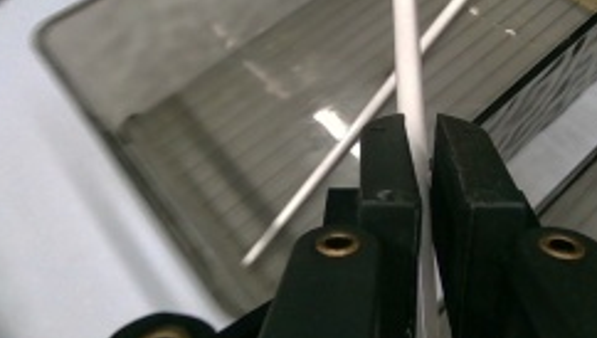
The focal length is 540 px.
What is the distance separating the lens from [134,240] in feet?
0.86

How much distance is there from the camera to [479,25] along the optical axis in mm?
287

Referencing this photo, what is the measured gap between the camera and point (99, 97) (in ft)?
0.88

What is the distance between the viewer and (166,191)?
10.64 inches

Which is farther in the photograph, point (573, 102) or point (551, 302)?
point (573, 102)

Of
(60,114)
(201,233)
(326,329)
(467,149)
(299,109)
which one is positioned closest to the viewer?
(326,329)

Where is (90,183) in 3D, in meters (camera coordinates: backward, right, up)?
(-0.280, -0.101, -0.006)

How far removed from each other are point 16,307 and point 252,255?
0.348ft

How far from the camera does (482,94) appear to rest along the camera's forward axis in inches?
10.49

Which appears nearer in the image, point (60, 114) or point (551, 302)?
point (551, 302)

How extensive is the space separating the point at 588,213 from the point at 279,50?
178 millimetres

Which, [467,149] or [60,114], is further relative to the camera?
[60,114]

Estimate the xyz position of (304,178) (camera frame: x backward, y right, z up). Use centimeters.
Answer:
(-26.1, 0.4, -0.4)

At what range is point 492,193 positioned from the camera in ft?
0.23

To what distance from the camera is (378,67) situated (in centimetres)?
28.3

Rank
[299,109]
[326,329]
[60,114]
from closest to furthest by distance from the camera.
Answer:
[326,329]
[299,109]
[60,114]

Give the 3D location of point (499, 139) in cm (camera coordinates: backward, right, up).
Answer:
(-21.0, 8.2, 1.2)

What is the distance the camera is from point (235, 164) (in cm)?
27.1

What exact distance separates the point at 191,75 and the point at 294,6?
0.233 feet

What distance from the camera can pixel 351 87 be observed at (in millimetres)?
280

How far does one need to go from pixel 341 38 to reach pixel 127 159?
145mm

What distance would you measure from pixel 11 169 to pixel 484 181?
0.28 metres

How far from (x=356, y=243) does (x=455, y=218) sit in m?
0.02
